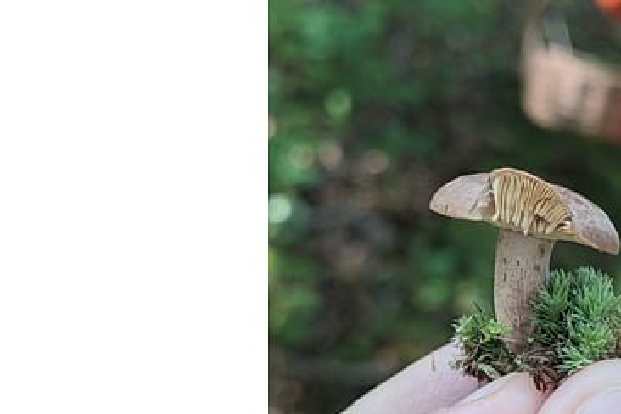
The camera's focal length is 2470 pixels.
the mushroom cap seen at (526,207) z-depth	11.6 inches
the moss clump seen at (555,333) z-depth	11.8 inches
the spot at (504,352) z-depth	11.9 inches
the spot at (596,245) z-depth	11.7 inches
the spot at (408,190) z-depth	12.3 inches
